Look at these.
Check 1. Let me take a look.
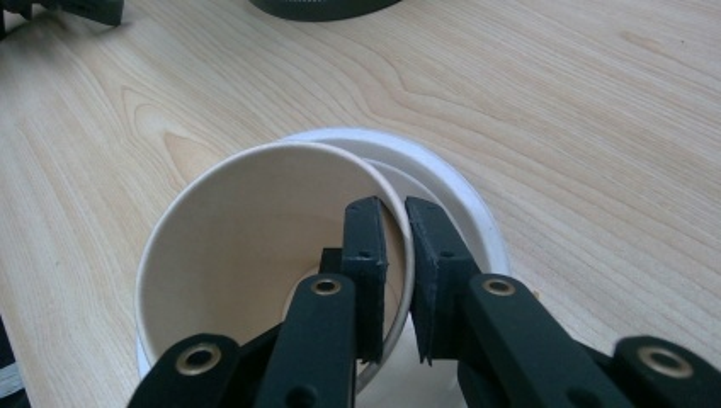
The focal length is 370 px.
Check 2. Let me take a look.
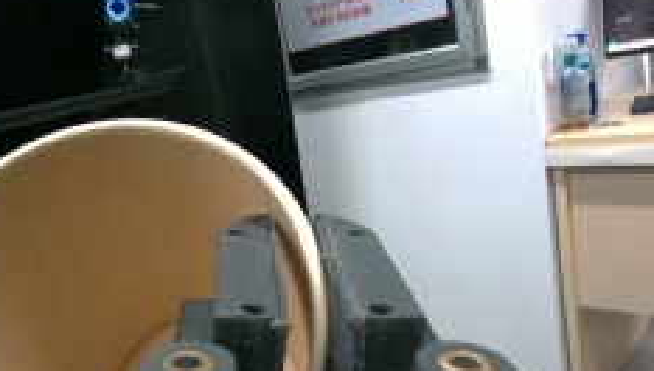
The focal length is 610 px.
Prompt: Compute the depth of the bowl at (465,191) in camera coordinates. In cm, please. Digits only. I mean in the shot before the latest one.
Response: 13.5

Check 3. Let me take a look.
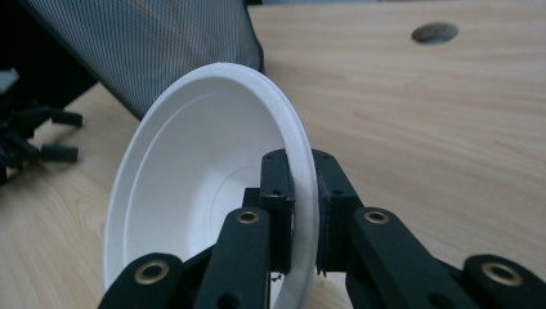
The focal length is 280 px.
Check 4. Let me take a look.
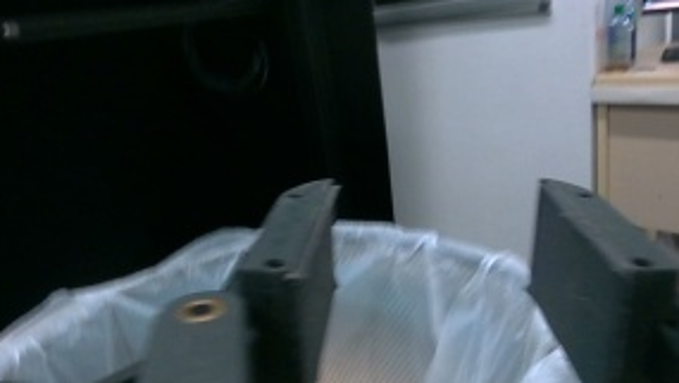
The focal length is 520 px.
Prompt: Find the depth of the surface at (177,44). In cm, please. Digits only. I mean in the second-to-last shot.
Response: 27.3

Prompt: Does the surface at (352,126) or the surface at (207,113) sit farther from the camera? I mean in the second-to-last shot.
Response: surface at (352,126)

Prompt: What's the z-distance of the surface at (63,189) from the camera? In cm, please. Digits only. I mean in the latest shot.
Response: 121.5

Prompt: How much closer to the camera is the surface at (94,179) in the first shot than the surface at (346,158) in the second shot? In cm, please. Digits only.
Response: 155.9

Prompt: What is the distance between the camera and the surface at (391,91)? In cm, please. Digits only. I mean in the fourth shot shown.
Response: 174.3

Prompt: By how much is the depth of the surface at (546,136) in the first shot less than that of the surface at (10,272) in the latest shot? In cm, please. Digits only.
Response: 97.9

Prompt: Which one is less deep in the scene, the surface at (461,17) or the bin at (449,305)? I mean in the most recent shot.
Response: bin at (449,305)

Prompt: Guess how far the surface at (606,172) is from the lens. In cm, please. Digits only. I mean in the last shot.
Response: 135.7

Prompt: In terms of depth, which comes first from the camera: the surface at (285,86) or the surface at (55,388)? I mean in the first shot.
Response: surface at (55,388)

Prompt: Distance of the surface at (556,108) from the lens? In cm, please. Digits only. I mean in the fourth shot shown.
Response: 136.9

